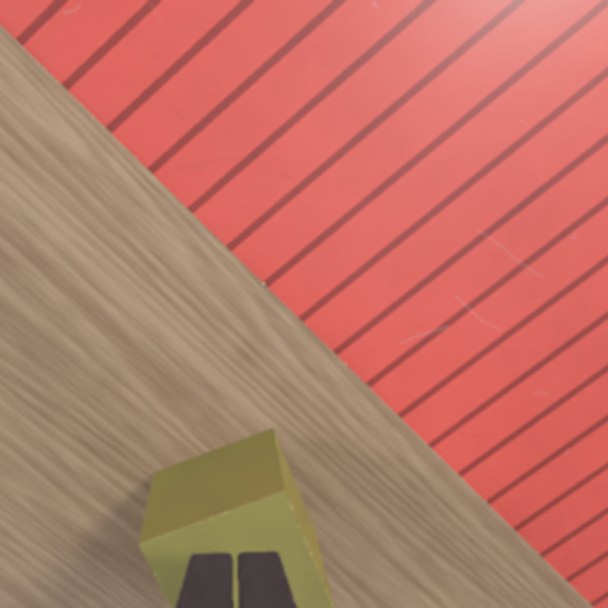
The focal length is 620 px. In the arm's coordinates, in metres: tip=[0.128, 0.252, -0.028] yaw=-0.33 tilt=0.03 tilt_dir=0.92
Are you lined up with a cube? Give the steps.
Cube: at (234, 519)
Where the gripper would land: (234, 546)
Offset right in the image ~ 0.000 m
Offset up in the image ~ 0.007 m
Image right, in the arm's axes = (cos(yaw), sin(yaw)) = (cos(-0.33), sin(-0.33)) = (0.946, -0.324)
Image up, in the arm's axes = (-sin(yaw), cos(yaw)) = (0.324, 0.946)
Move = offset right * image right + offset up * image up = 0.000 * (0.946, -0.324) + 0.007 * (0.324, 0.946) = (0.002, 0.007) m
Goal = tip + move = (0.128, 0.252) + (0.002, 0.007) = (0.130, 0.259) m
Length of the move = sqrt(0.002**2 + 0.007**2) = 0.007 m
Lined up (within 0.02 m)? 0.007 < 0.02, so yes
